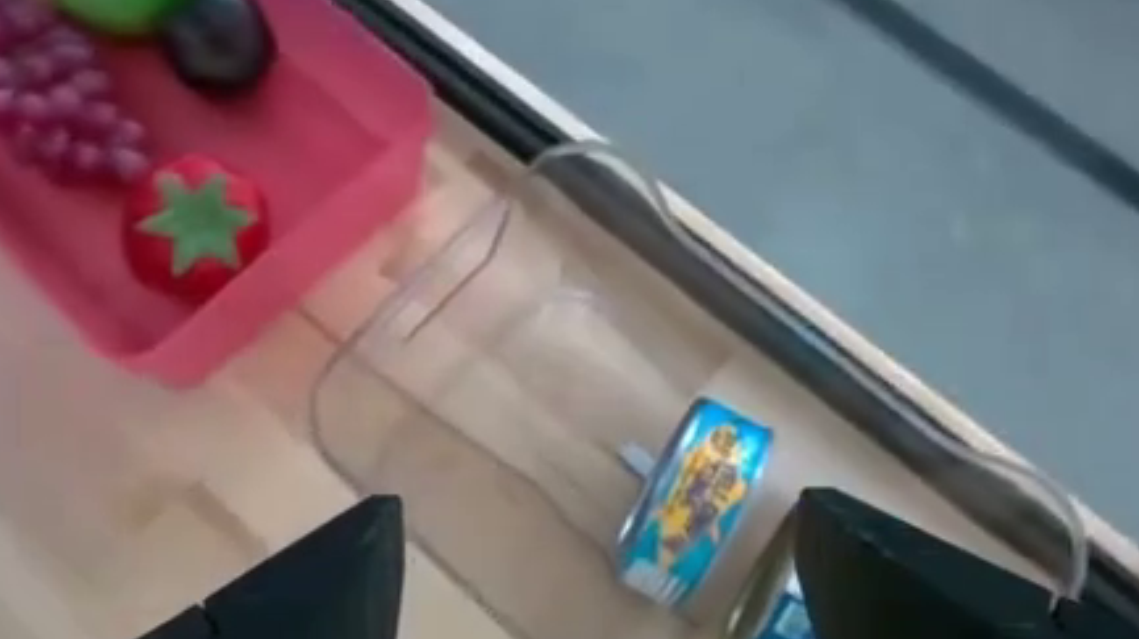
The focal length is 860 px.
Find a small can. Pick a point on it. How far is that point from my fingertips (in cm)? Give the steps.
Where the fingertips would meet: pixel (621, 539), depth ≈ 10.9 cm
Small can: pixel (703, 477), depth ≈ 32.0 cm
Forward = object depth − fingertip depth = 32.0 − 10.9 = 21.1 cm
Right of the fingertips ≈ 5.1 cm
Down from the fingertips ≈ 1.3 cm
Straight-line distance = √(forward² + right² + down²) = √(21.1² + 5.1² + 1.3²) = 21.7 cm
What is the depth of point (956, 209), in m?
1.465
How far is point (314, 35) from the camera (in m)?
0.433
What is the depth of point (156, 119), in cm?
44.2
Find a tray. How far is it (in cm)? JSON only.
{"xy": [327, 132], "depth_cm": 44.8}
